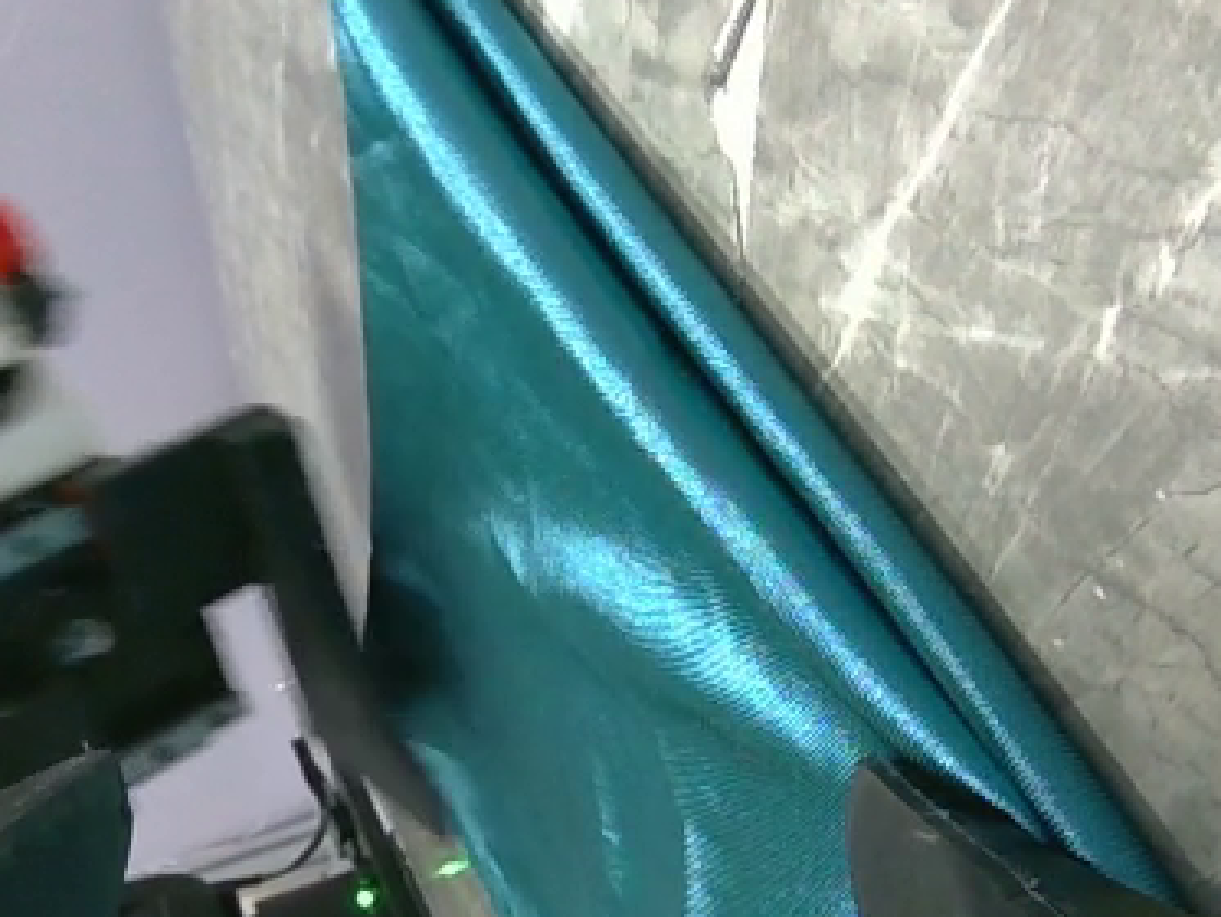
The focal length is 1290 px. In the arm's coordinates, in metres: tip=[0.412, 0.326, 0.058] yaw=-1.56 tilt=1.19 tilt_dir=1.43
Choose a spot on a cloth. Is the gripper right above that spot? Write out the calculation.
Cloth: at (659, 614)
Spot straight below the gripper: (802, 695)
Offset right in the image ~ -0.037 m
Offset up in the image ~ -0.017 m (measured in the arm's xy plane; from this camera angle, the point appears above the landing spot)
Image right, in the arm's axes = (cos(yaw), sin(yaw)) = (cos(-1.56), sin(-1.56)) = (0.011, -1.000)
Image up, in the arm's axes = (-sin(yaw), cos(yaw)) = (1.000, 0.011)
Move = offset right * image right + offset up * image up = -0.037 * (0.011, -1.000) + (-0.017) * (1.000, 0.011) = (-0.017, 0.037) m
Goal = tip + move = (0.412, 0.326) + (-0.017, 0.037) = (0.395, 0.363) m
Distance to move = sqrt((-0.017)**2 + 0.037**2) = 0.041 m
Lined up (within 0.02 m)? 0.041 >= 0.02, so no
